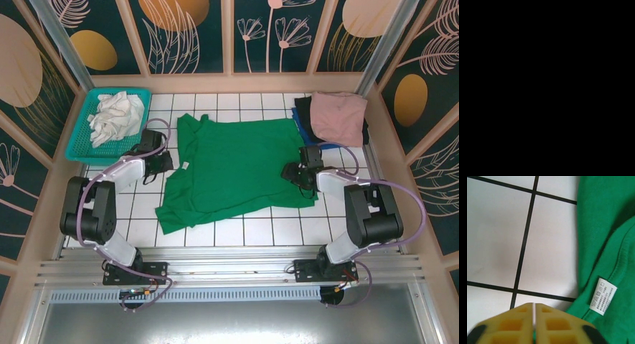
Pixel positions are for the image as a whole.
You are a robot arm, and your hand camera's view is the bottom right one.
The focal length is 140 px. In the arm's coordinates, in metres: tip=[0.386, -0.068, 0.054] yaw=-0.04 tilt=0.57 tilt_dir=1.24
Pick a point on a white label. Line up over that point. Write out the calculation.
White label: at (602, 295)
Where the gripper would land: (525, 297)
Offset right in the picture ≈ 0.075 m
Offset up in the picture ≈ 0.000 m
Picture right, in the arm's axes = (cos(yaw), sin(yaw)) = (cos(-0.04), sin(-0.04)) = (0.999, -0.040)
Picture up, in the arm's axes = (-sin(yaw), cos(yaw)) = (0.040, 0.999)
Move = offset right × picture right + offset up × picture up = 0.075 × (0.999, -0.040) + 0.000 × (0.040, 0.999) = (0.075, -0.003) m
Goal = tip + move = (0.386, -0.068) + (0.075, -0.003) = (0.461, -0.071) m
Length of the move = √(0.075² + (-0.003)²) = 0.075 m
Lined up to begin with (within 0.02 m)? 0.075 ≥ 0.02, so no
